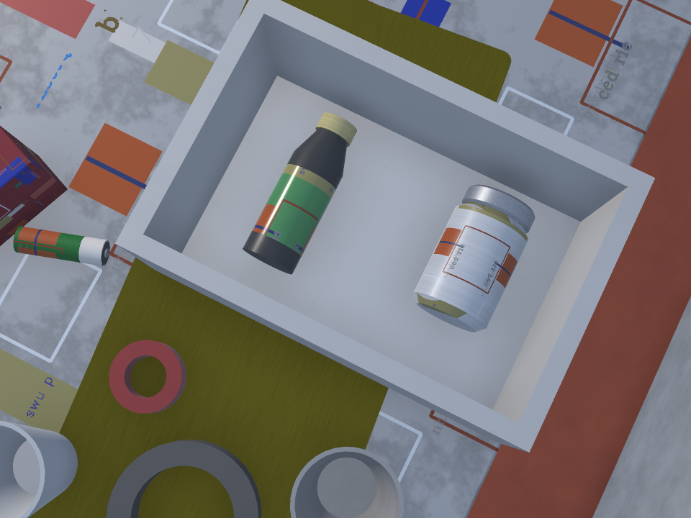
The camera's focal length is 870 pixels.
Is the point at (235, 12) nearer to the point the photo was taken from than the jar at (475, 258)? No.
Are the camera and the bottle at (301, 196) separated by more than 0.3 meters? Yes.
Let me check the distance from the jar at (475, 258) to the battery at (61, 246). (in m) 0.317 meters.
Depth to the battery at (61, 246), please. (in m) 0.671 meters.
